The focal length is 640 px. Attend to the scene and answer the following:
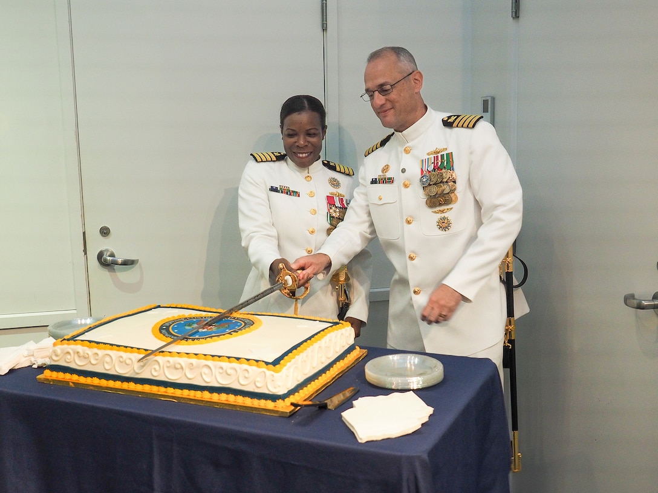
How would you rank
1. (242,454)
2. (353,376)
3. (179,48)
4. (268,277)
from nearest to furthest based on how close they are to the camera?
(242,454) < (353,376) < (268,277) < (179,48)

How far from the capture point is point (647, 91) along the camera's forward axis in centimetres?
200

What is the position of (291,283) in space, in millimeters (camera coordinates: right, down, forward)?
(-114, 114, 1952)

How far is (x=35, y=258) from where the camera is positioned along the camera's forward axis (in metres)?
2.77

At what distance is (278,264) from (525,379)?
129 cm

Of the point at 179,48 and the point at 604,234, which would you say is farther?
the point at 179,48

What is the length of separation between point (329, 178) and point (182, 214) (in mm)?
795

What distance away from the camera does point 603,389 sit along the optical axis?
2.28 metres

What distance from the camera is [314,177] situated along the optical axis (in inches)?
97.7

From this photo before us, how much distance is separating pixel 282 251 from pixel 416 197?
568 millimetres

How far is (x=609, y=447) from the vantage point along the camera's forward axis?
228 cm

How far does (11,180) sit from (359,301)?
1.58 m

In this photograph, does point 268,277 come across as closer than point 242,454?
No

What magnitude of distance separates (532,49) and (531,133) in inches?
13.5

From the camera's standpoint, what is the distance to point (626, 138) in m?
2.11

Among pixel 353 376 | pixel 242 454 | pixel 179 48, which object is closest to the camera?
pixel 242 454

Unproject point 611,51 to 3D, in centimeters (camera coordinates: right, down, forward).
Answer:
(96, -66, 216)

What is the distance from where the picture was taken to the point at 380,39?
2992mm

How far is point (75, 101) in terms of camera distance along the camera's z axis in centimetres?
273

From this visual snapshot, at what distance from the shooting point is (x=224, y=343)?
1.54m

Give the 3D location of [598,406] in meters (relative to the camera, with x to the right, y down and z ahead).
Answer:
(0.98, 0.58, 2.31)

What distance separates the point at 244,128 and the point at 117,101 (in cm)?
56

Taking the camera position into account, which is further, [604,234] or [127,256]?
[127,256]
